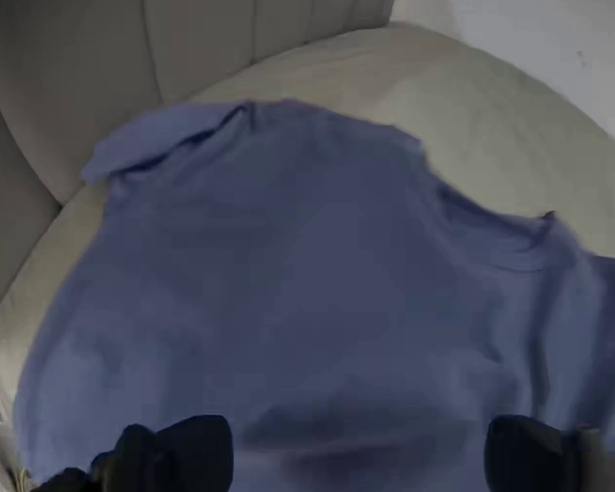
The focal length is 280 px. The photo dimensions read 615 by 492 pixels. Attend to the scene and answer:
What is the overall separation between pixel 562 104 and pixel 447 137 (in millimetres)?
508

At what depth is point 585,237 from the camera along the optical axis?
170mm

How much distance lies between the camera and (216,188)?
199 millimetres

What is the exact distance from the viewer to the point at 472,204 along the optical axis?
18.0 cm

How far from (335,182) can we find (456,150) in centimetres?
12.2

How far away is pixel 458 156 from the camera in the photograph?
214mm

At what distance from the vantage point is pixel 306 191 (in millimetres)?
195

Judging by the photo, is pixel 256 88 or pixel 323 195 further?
pixel 256 88

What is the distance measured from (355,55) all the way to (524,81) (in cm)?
40.0

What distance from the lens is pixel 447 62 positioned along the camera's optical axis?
375 mm

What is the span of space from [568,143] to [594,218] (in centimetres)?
17.4

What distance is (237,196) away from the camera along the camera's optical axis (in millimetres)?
196

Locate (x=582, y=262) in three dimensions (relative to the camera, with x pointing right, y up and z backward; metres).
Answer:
(0.230, -0.001, -0.154)

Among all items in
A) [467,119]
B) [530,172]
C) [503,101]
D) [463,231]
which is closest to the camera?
[463,231]

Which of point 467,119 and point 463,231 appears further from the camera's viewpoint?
point 467,119

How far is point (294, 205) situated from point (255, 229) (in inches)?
1.21

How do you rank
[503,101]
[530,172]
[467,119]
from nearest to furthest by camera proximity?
[530,172], [467,119], [503,101]

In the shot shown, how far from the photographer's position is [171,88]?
0.269 m

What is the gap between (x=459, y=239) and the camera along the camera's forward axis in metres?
0.177

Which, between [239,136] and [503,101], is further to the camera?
[503,101]

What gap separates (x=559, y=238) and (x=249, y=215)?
25.2 cm

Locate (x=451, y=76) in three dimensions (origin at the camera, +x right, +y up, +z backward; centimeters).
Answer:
(19.7, 27.0, -33.5)

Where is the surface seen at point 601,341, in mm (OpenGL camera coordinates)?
(244, -68, -128)
